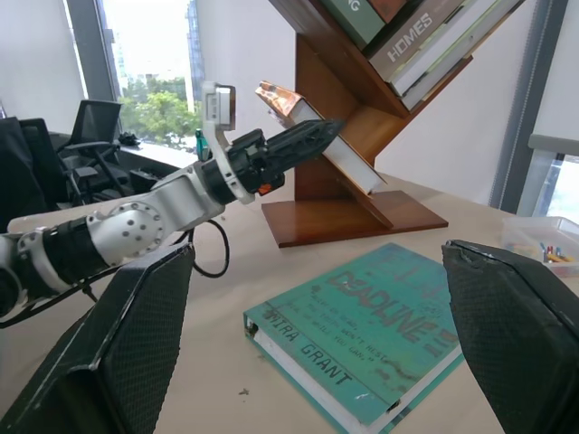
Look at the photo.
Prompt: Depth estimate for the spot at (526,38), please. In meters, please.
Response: 0.745

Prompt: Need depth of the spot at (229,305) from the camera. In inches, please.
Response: 16.4

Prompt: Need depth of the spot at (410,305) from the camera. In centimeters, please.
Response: 36.3

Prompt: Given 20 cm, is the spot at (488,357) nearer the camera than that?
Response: Yes

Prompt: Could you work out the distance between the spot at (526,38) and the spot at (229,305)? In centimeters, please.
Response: 82.3

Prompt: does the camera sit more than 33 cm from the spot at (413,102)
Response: Yes

